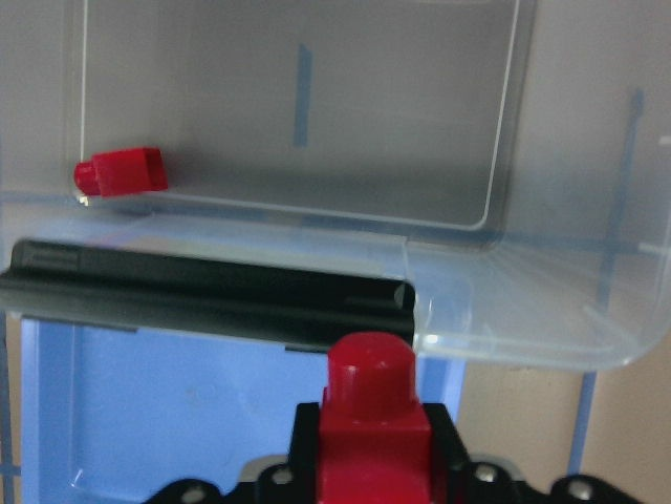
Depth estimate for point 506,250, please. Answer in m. ~0.353 m.
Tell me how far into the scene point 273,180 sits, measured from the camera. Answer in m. ~0.364 m.
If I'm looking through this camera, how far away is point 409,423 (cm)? ~13.9 cm.
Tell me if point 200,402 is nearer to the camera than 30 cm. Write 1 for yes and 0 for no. 0
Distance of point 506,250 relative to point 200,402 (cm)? ~27.0 cm.
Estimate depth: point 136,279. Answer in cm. ~20.9 cm.
